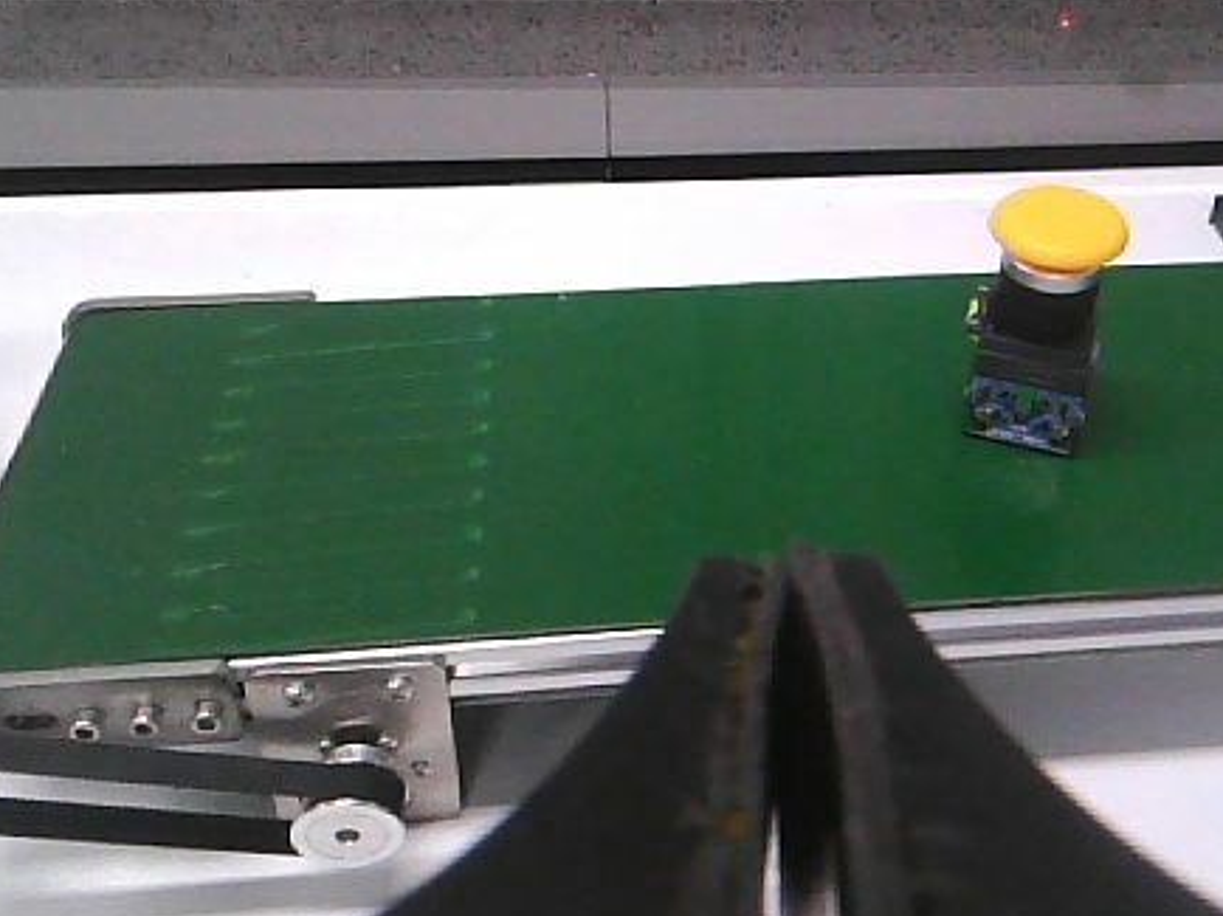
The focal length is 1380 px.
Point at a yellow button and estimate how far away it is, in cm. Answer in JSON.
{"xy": [1058, 229], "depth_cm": 39.0}
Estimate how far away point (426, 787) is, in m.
0.381
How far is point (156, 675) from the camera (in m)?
0.341
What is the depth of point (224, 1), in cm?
58.0
